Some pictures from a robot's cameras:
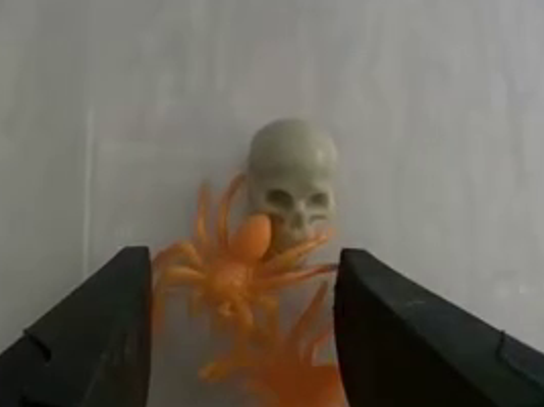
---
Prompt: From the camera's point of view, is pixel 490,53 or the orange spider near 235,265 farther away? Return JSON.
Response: {"value": "pixel 490,53"}

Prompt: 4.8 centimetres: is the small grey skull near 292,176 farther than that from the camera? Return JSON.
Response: {"value": true}

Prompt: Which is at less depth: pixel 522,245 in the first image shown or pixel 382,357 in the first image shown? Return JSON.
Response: {"value": "pixel 382,357 in the first image shown"}

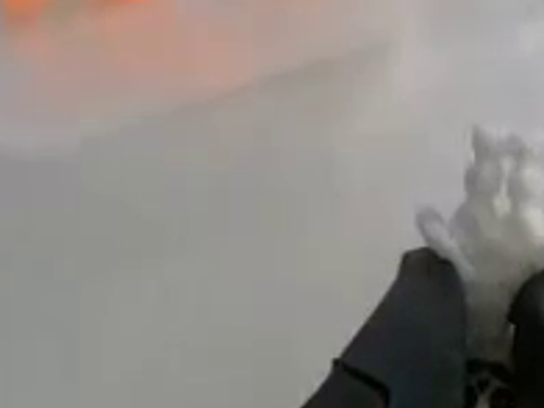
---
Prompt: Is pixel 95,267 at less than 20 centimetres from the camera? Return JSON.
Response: {"value": false}

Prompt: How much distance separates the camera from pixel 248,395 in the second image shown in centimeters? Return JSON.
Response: {"value_cm": 27.8}

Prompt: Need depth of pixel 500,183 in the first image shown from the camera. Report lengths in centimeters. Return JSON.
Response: {"value_cm": 12.9}

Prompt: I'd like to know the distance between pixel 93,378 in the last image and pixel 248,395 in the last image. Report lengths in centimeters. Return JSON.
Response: {"value_cm": 4.5}

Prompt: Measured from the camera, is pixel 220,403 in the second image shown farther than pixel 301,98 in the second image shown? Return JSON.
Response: {"value": false}

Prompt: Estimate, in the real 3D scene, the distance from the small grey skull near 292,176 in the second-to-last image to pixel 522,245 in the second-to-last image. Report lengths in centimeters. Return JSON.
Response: {"value_cm": 4.5}

